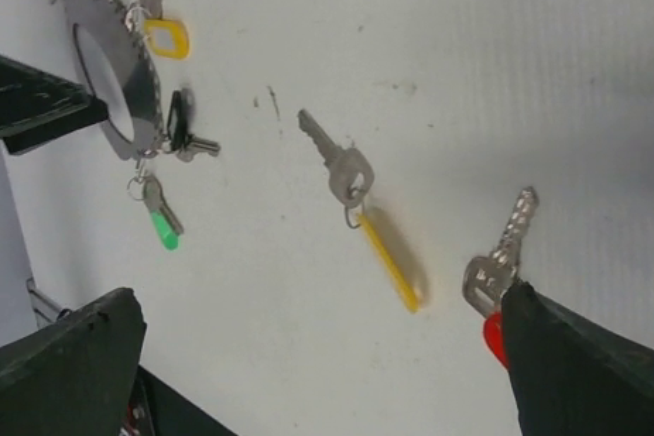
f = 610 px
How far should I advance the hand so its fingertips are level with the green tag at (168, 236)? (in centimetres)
19.3 centimetres
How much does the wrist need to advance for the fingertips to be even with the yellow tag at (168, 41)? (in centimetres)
23.8 centimetres
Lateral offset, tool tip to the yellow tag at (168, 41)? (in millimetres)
94 millimetres left
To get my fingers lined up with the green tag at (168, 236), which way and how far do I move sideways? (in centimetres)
11.2 centimetres left
